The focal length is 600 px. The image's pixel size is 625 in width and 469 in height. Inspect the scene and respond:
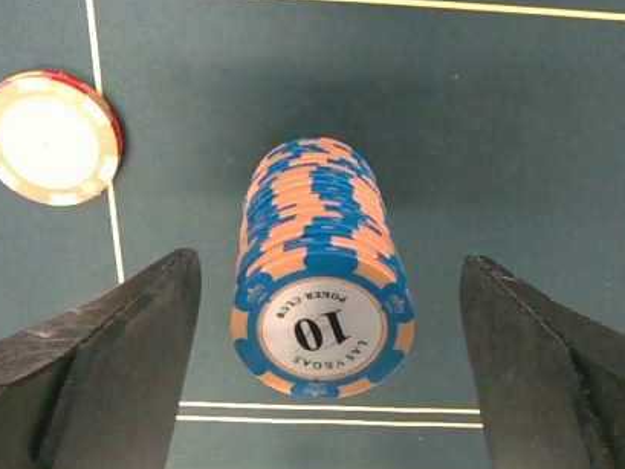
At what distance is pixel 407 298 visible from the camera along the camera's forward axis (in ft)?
0.418

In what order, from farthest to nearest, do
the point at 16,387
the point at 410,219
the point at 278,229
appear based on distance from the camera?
the point at 410,219 → the point at 278,229 → the point at 16,387

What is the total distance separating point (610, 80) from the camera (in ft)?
0.553

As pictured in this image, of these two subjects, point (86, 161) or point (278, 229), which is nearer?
point (278, 229)

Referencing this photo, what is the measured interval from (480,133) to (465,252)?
0.042 m

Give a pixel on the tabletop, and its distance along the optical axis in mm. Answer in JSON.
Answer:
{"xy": [544, 162], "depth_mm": 182}

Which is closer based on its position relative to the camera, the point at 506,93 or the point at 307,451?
the point at 506,93

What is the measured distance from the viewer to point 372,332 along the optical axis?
131mm

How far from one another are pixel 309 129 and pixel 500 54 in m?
0.059

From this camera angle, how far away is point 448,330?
0.215m

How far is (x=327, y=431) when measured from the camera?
0.241 m

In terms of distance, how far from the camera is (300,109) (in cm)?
17.5

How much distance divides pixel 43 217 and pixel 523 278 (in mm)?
159

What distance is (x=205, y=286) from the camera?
0.207 m

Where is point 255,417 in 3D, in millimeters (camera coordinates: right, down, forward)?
(-21, 70, 238)

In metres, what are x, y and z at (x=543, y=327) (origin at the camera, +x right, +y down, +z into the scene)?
(0.036, 0.015, 0.094)

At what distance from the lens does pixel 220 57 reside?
0.168 meters

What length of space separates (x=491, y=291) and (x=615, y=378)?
4.9 centimetres
